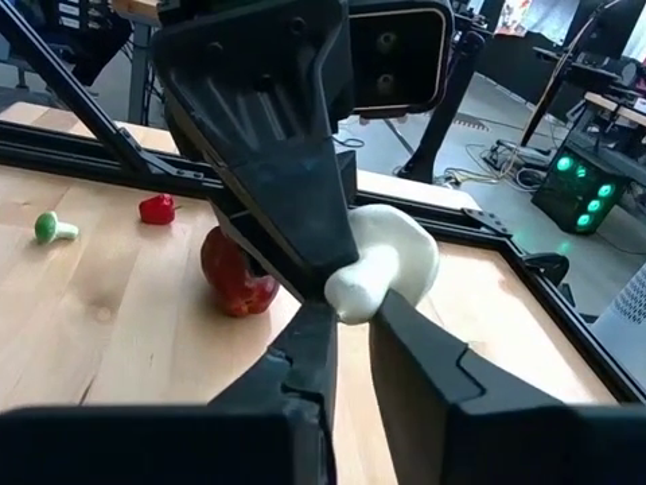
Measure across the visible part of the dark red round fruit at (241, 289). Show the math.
True size ~ 7.5 cm
Edge pixels: (201, 250), (264, 311)
Size in the image = sqrt((264 - 201)**2 + (311 - 250)**2) = 88 px
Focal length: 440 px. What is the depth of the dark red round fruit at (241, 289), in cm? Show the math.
Distance from the camera = focal length * true size / size in the image = 440 * 7.5 / 88 = 37.5 cm
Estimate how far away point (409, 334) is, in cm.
8.1
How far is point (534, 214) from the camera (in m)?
3.212
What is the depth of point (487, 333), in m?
0.454
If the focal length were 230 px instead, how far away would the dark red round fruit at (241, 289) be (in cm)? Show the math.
Distance from the camera = focal length * true size / size in the image = 230 * 7.5 / 88 = 19.6 cm
